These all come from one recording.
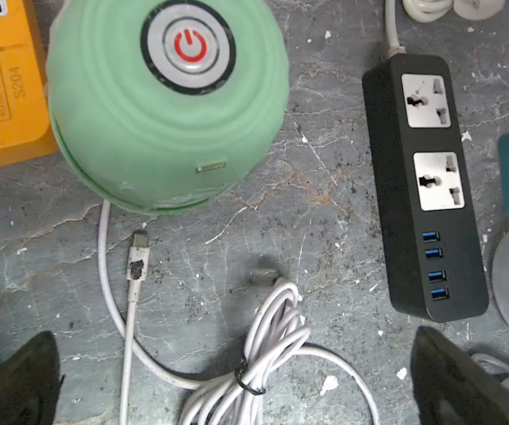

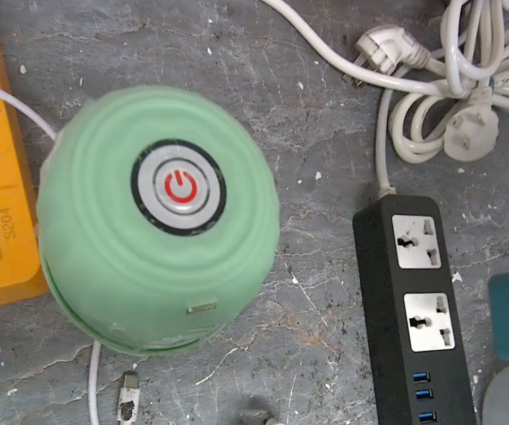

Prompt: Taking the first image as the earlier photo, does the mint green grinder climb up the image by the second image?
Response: no

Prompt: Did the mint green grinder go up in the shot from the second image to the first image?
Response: yes

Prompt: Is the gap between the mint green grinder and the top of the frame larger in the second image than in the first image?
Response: yes

